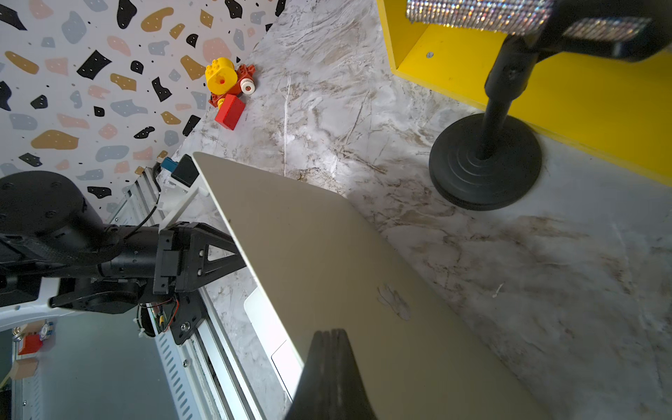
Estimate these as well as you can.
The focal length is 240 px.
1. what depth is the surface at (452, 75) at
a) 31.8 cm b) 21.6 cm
a
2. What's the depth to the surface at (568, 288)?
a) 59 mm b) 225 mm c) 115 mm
b
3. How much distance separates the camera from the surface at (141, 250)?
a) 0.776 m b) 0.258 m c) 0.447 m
b
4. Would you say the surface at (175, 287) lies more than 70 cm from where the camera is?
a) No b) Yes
a
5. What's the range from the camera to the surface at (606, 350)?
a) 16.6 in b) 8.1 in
b
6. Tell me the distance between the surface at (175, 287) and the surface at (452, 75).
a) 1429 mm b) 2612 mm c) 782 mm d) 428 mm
d
